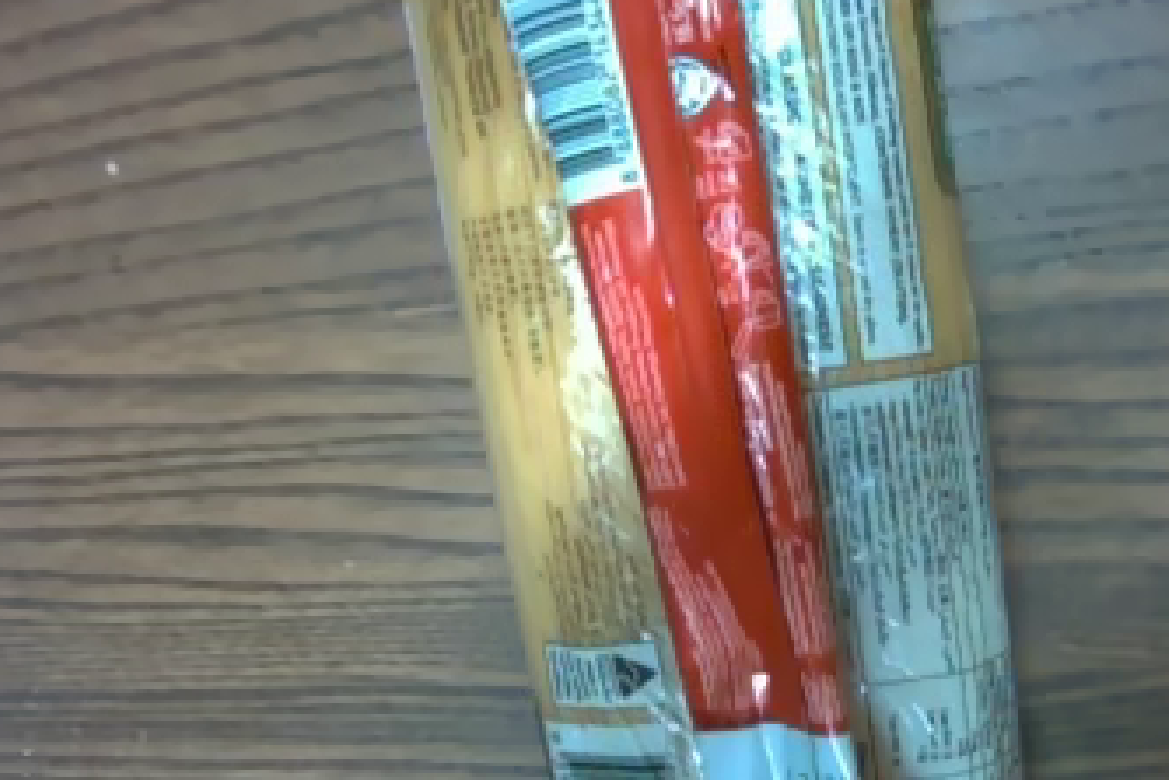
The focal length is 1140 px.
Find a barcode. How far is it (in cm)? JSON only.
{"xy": [558, 1], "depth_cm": 16.1}
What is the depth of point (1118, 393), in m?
0.198
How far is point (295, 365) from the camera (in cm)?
21.9
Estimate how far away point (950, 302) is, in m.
0.177
